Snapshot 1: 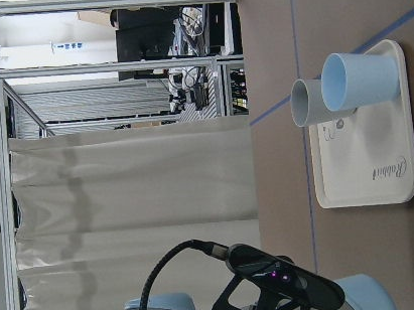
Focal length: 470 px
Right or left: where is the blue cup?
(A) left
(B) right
(B)
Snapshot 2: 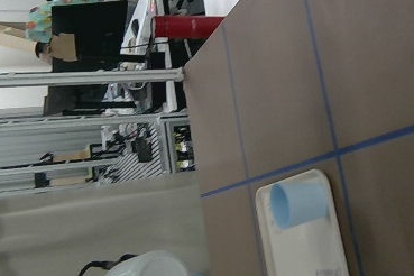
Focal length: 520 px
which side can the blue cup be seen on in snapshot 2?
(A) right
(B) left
(A)
